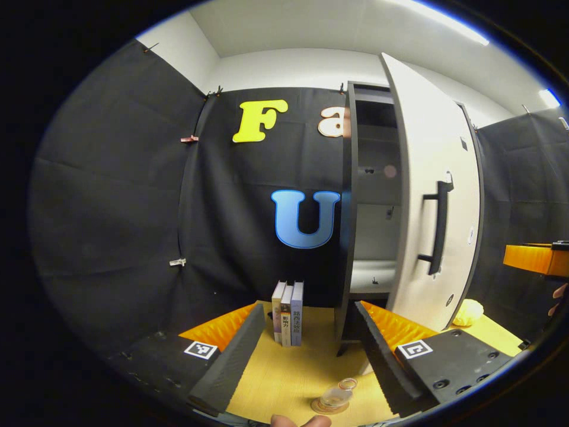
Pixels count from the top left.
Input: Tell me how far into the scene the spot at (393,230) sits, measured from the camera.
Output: 25.1 in.
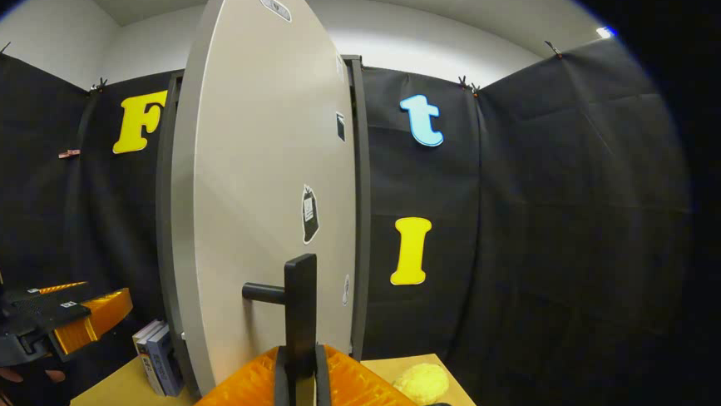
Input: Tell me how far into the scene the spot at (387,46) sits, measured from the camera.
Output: 42.3 in.
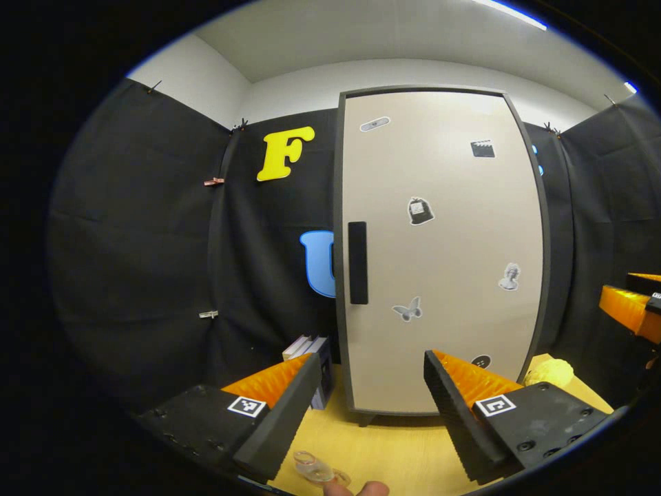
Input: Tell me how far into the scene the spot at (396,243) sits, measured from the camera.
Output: 14.0 in.
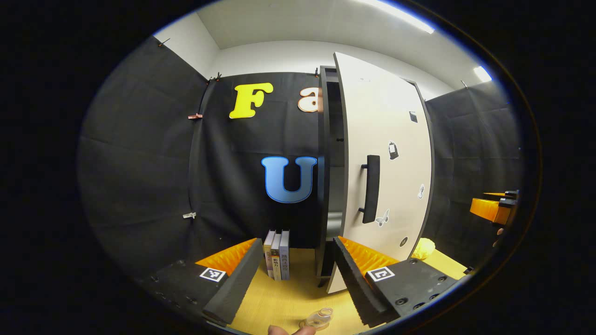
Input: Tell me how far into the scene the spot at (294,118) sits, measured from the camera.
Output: 34.0 in.
